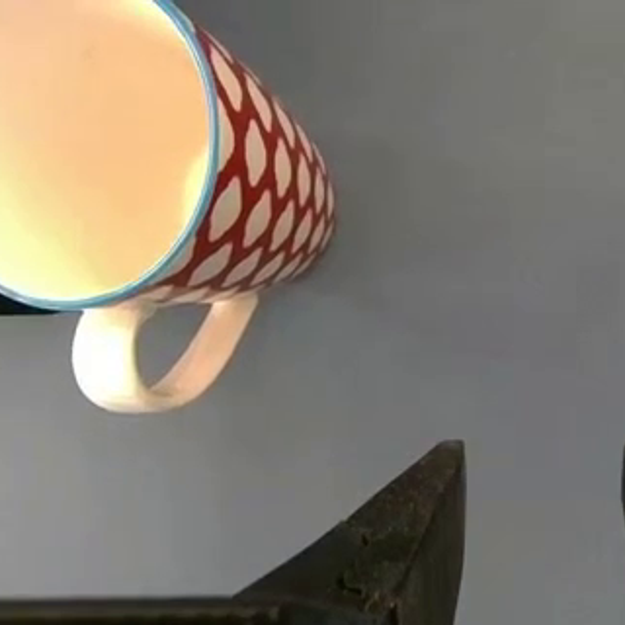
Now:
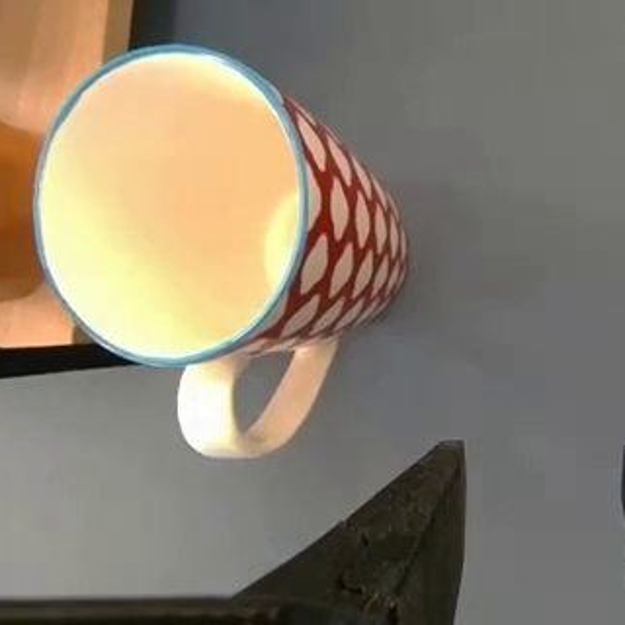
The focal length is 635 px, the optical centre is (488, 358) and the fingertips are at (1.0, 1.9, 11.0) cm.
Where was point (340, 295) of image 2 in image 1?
[257, 246]
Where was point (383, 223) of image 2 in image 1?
[307, 175]
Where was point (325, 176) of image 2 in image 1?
[240, 116]
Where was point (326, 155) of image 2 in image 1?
[243, 95]
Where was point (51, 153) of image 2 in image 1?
out of view
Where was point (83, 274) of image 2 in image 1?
out of view
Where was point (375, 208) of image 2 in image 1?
[299, 157]
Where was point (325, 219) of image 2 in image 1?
[238, 161]
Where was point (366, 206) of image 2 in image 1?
[287, 153]
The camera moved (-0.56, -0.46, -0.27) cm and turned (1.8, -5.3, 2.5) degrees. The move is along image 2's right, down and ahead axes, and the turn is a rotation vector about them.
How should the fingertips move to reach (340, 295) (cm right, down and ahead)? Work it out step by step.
In image 1: (257, 246)
Lens distortion: small
Without the rotation = (257, 246) rotated by (-1.8, 5.3, -2.5) degrees = (318, 278)
Disparity in x = 318 - 340 = -22 px
Pixels from centre = 318 - 488 = -170 px
Depth = (focal length × move right - pixels from centre × move ahead) / disparity = (635 × (-0.56) - (-170) × (-0.27)) / (-22) = (-355.6 - 45.9) / (-22) = -401.5 / (-22) = 18.2 cm
Right of the camera = (x - centre x) × depth / focal length = (340 - 488) × 18.2 / 635 = -4.2 cm
Down from the camera = (y - centre y) × depth / focal length = (295 - 358) × 18.2 / 635 = -1.8 cm
Offset = (right, down, depth) - fingertips = (-4.2, -1.8, 18.2) - (1.0, 1.9, 11.0) = (-5.2, -3.7, 7.2) cm
Would the fingertips close on that exact spot? no
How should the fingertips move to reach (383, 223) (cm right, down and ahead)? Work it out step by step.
In image 1: (307, 175)
Lens distortion: small
Without the rotation = (307, 175) rotated by (-1.8, 5.3, -2.5) degrees = (363, 207)
Disparity in x = 363 - 383 = -20 px
Pixels from centre = 363 - 488 = -125 px
Depth = (focal length × move right - pixels from centre × move ahead) / disparity = (635 × (-0.56) - (-125) × (-0.27)) / (-20) = (-355.6 - 33.75) / (-20) = -389.35 / (-20) = 19.5 cm
Right of the camera = (x - centre x) × depth / focal length = (383 - 488) × 19.5 / 635 = -3.2 cm
Down from the camera = (y - centre y) × depth / focal length = (223 - 358) × 19.5 / 635 = -4.1 cm
Offset = (right, down, depth) - fingertips = (-3.2, -4.1, 19.5) - (1.0, 1.9, 11.0) = (-4.2, -6.0, 8.5) cm
Would the fingertips close on that exact spot? no
